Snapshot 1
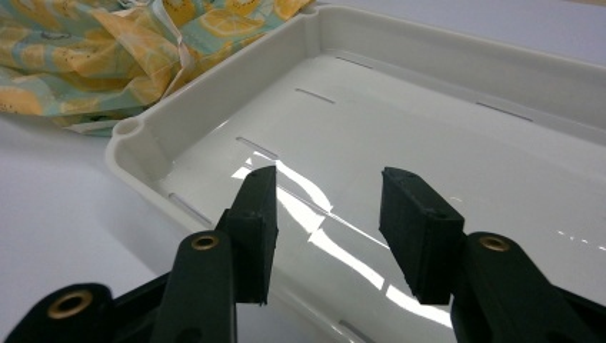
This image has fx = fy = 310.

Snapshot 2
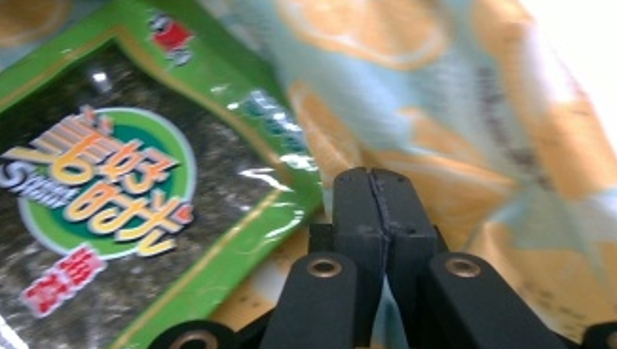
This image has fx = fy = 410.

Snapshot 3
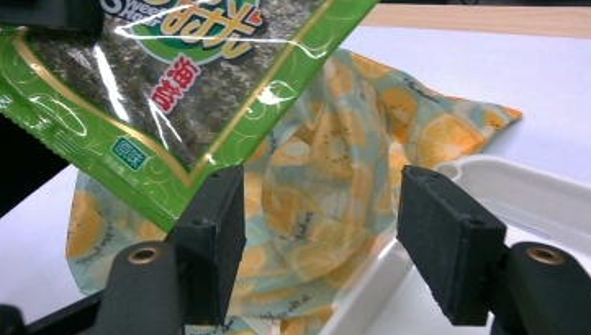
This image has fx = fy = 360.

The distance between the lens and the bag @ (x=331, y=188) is 20.4 centimeters.
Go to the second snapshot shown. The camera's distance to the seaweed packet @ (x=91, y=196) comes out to 13.0 centimeters.
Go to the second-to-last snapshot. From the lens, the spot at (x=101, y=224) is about 12.7 centimeters away.
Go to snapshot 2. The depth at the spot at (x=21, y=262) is 12.1 centimeters.
